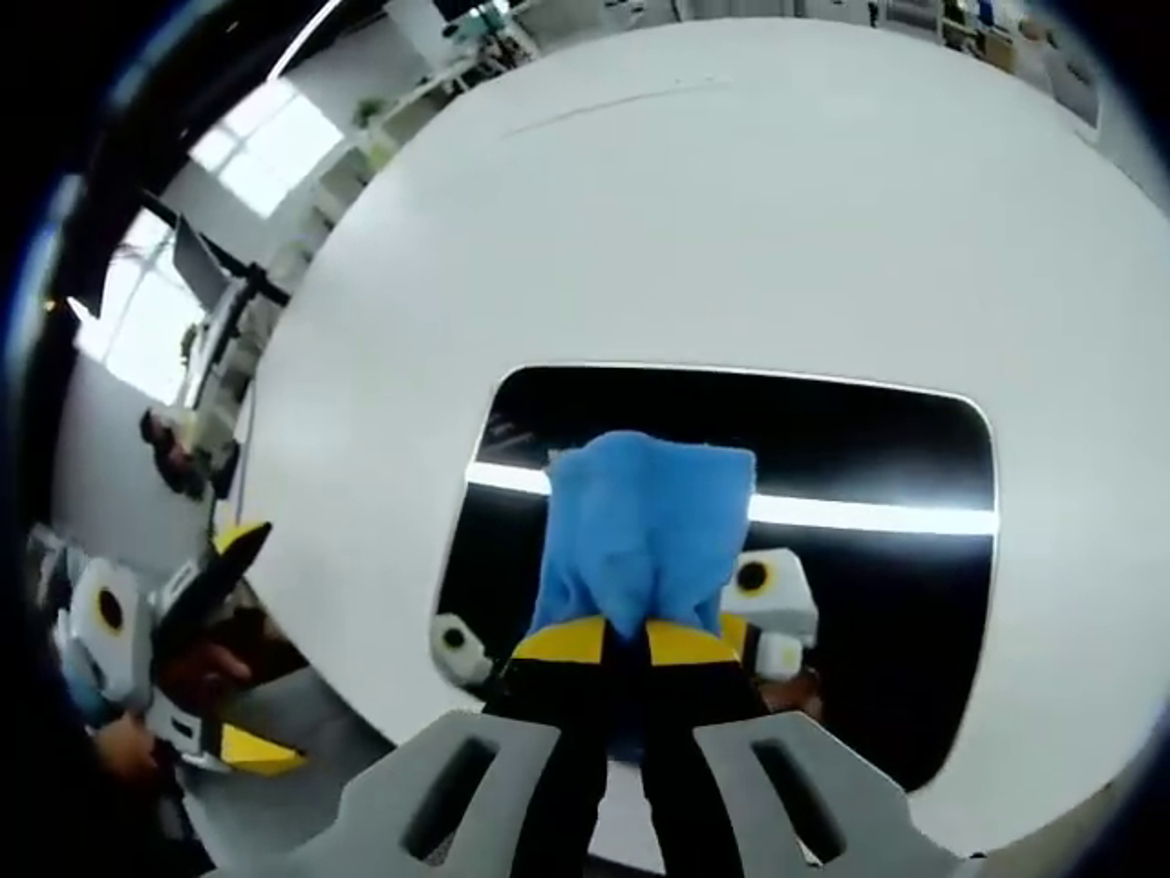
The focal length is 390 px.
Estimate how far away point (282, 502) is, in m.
0.27
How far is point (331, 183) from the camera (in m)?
2.70
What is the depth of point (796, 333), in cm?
15.1
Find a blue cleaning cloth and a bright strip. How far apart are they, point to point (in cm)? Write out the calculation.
Blue cleaning cloth: pixel (648, 513), depth: about 11.1 cm
Bright strip: pixel (770, 511), depth: about 12.8 cm
Difference across the image: about 4.7 cm
Depth difference = 12.8 - 11.1 = 1.7 cm
Distance = sqrt(difference across the image^2 + depth difference^2) = sqrt(4.7^2 + 1.7^2) = 5.0 cm
